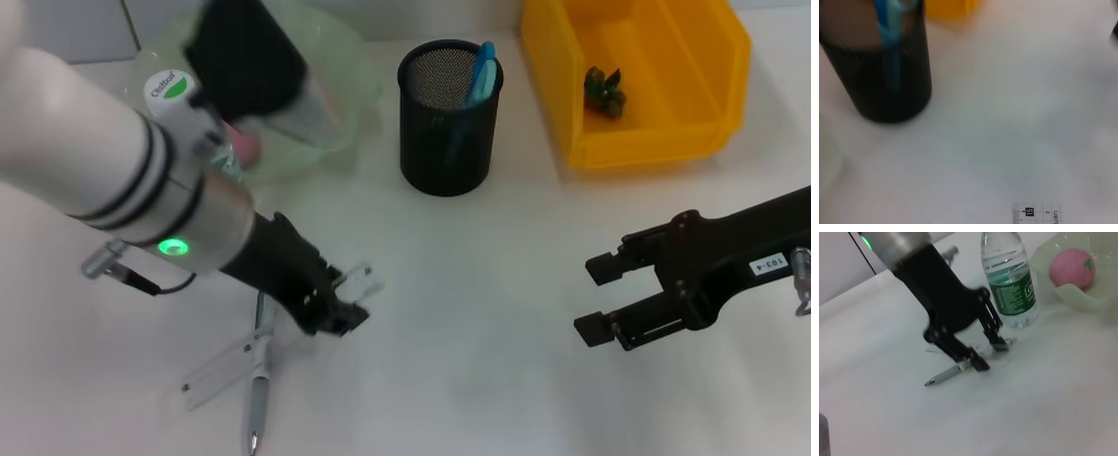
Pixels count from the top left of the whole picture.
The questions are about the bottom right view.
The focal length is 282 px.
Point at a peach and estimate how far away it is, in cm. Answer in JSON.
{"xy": [1071, 268], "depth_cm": 41.5}
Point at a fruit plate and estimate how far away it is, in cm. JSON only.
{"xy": [1081, 302], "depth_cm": 38.8}
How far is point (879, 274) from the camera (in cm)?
78.6
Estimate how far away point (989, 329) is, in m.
0.349
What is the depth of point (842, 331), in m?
0.613
